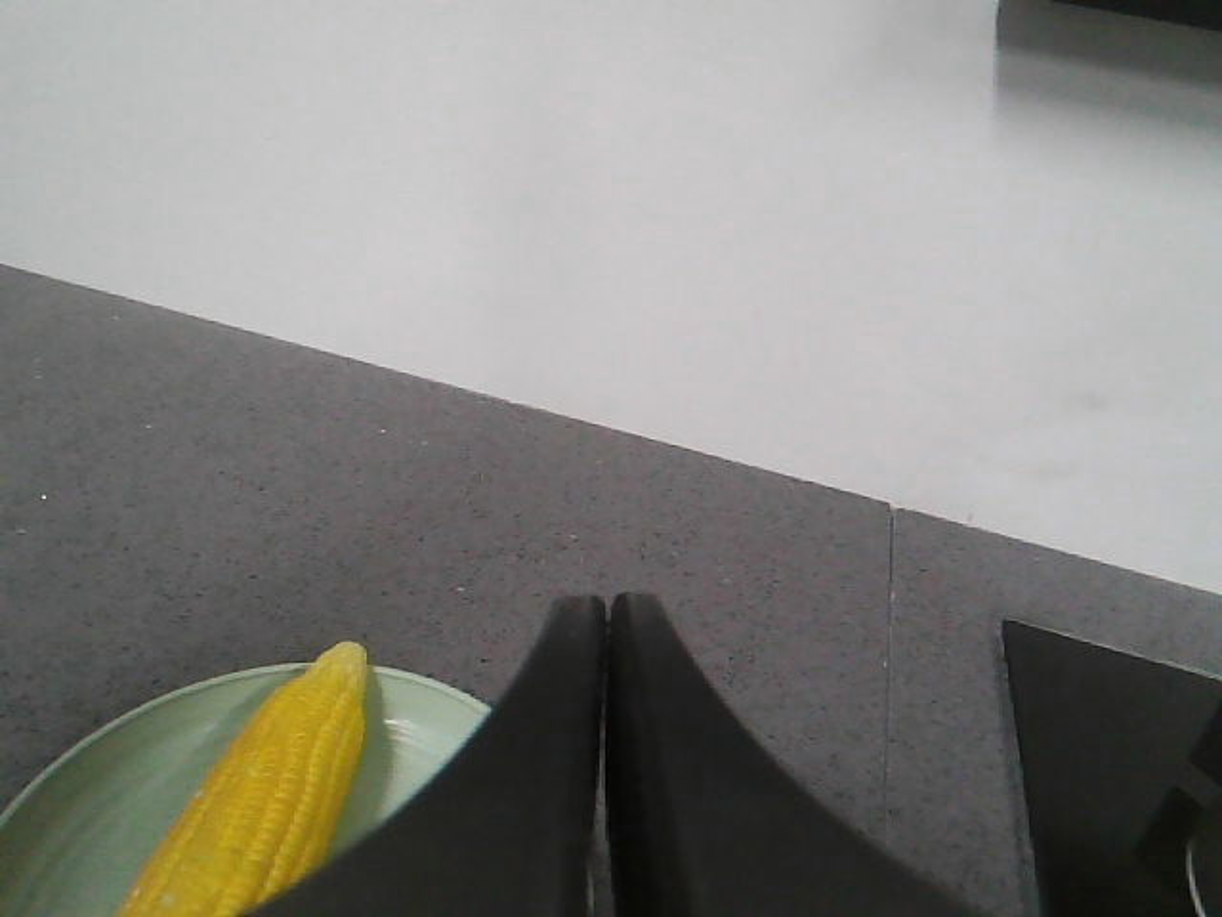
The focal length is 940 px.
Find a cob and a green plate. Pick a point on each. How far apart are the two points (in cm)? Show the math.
Cob: pixel (256, 826), depth ≈ 29.1 cm
Green plate: pixel (83, 830), depth ≈ 31.3 cm
Difference across the image ≈ 6.6 cm
Depth difference = 31.3 - 29.1 = 2.2 cm
Distance = √(difference across the image² + depth difference²) = √(6.6² + 2.2²) = 7.0 cm
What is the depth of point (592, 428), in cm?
65.5
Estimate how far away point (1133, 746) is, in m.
0.453
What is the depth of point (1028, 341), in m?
0.559
